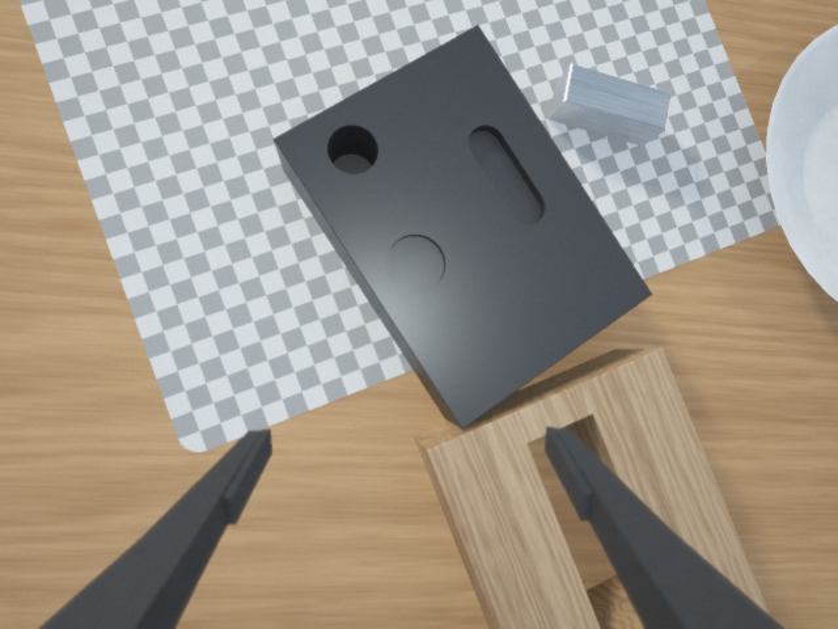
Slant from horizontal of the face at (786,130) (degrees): 28 deg
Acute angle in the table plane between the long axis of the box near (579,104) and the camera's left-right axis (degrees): 12 deg
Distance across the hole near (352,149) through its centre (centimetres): 2.4 centimetres
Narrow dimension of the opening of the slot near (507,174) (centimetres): 1.9 centimetres
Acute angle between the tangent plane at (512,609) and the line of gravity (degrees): 90 deg
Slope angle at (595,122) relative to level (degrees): 90 deg
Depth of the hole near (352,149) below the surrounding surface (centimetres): 3.6 centimetres
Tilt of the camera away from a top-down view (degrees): 9 deg
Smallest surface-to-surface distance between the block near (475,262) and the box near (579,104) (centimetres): 3.0 centimetres
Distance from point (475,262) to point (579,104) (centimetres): 11.5 centimetres
